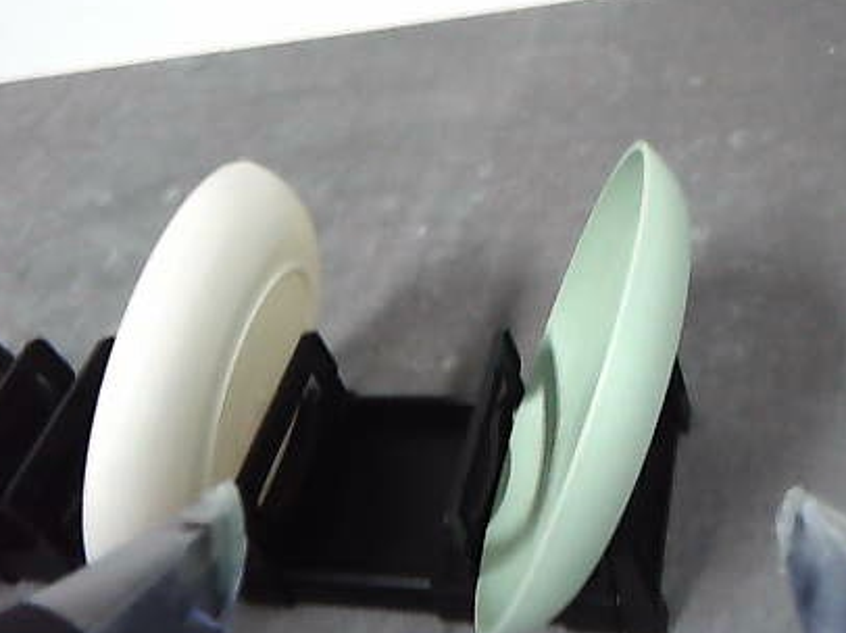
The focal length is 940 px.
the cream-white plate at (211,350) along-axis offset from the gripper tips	0.201m
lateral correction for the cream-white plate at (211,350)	left
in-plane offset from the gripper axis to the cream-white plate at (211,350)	0.110m to the left, then 0.056m down
